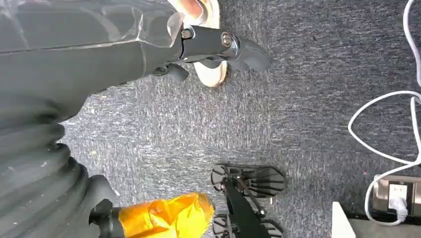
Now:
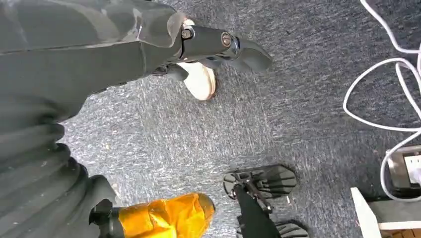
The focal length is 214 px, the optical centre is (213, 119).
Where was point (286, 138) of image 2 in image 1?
[284, 143]
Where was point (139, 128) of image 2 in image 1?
[133, 100]
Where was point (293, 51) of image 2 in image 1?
[314, 59]
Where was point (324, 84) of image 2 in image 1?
[336, 99]
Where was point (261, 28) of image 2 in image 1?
[288, 26]
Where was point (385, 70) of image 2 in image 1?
[398, 100]
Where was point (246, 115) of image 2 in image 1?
[250, 112]
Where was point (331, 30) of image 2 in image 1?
[358, 47]
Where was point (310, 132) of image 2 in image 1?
[309, 142]
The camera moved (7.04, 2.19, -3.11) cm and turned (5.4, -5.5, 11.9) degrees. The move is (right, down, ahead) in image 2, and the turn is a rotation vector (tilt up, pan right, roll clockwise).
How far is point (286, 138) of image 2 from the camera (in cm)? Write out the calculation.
Same point in image 1: (284, 143)
Lens distortion: small
With the camera's turn undone = (284, 143) rotated by (-5.4, 5.5, -11.9) degrees = (314, 147)
Parallax in x = 314 - 286 = 28 px
Pixels from centre = 314 - 213 = 101 px
Depth = (focal length * move right - pixels from centre * move ahead) / parallax = (214 * 7.04 - 101 * (-3.11)) / 28 = (1506.56 - (-314.11)) / 28 = 1820.67 / 28 = 65.0 cm
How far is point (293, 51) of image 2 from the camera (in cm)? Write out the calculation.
Same point in image 1: (314, 59)
Lens distortion: small
With the camera's turn undone = (314, 59) rotated by (-5.4, 5.5, -11.9) degrees = (324, 56)
Parallax in x = 324 - 293 = 31 px
Pixels from centre = 324 - 213 = 111 px
Depth = (focal length * move right - pixels from centre * move ahead) / parallax = (214 * 7.04 - 111 * (-3.11)) / 31 = (1506.56 - (-345.21)) / 31 = 1851.77 / 31 = 59.7 cm
